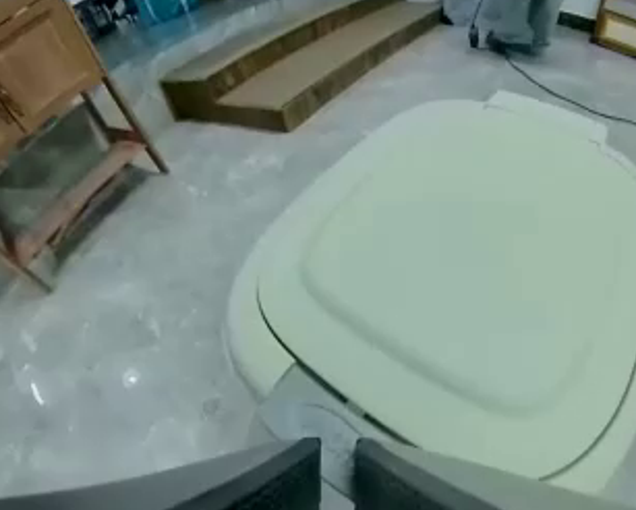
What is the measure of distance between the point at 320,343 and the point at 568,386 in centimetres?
10.3

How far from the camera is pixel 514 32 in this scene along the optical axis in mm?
1190

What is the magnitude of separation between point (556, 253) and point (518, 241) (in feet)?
0.06

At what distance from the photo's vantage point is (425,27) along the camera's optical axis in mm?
1518

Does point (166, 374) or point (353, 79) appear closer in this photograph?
point (166, 374)

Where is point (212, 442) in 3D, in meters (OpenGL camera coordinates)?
(-0.196, -0.332, -0.494)

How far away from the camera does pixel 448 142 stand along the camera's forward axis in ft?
0.56

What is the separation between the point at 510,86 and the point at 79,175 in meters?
1.70

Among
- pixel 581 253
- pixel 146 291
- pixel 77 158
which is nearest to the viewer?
pixel 581 253

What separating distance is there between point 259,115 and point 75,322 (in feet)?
2.85

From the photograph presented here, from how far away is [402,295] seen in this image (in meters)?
0.13

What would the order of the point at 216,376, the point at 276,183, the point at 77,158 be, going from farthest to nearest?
the point at 77,158, the point at 276,183, the point at 216,376

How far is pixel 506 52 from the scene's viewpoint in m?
1.25

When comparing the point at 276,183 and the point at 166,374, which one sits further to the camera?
the point at 276,183

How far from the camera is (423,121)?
7.43 inches

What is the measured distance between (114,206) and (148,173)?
0.586 ft

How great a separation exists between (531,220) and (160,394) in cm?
68.2

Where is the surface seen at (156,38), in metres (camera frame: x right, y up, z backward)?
(-1.042, 1.409, -1.752)

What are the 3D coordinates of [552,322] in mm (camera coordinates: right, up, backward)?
(97, -26, -109)

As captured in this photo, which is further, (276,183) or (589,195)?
(276,183)

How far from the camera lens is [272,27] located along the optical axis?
1.36 meters

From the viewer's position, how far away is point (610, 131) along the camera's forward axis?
78.4cm

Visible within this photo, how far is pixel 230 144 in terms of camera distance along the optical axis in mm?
1107
